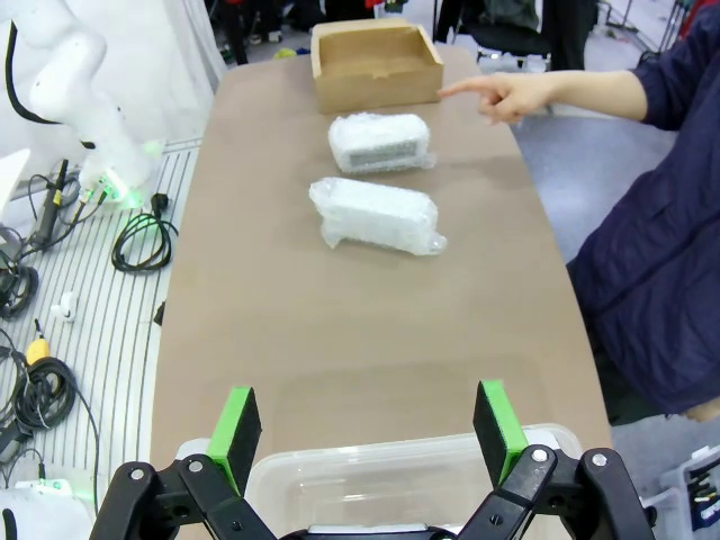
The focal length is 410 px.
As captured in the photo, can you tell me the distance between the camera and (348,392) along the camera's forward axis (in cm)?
49.2

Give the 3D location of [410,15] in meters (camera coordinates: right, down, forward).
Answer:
(0.358, -1.898, 2.511)

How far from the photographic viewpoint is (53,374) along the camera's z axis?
63.7 centimetres

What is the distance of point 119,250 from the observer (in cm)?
78.1

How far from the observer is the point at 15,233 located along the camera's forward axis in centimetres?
83.1

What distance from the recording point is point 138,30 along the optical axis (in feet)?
4.628

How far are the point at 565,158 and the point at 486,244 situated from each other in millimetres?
1695

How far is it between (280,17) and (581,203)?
2.408 meters

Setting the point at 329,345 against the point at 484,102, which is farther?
the point at 484,102

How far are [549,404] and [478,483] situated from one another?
0.133 m

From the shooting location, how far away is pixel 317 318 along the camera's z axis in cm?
54.4

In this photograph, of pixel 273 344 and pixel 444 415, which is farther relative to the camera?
pixel 273 344

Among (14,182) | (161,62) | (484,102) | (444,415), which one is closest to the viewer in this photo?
(444,415)

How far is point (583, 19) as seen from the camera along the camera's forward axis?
68.41 inches

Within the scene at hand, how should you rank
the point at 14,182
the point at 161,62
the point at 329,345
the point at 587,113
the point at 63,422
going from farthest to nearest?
1. the point at 587,113
2. the point at 161,62
3. the point at 14,182
4. the point at 63,422
5. the point at 329,345

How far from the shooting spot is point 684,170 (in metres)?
0.408

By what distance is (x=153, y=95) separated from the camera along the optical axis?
173.8cm

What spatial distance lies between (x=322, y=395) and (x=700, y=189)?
0.553 meters

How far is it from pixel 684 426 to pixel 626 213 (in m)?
1.306

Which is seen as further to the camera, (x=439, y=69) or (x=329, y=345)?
(x=439, y=69)

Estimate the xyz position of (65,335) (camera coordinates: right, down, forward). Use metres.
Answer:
(-0.620, 0.119, 0.703)

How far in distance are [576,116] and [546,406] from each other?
2.239 m

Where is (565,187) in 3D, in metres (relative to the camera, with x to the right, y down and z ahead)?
(1.004, -0.452, 1.806)
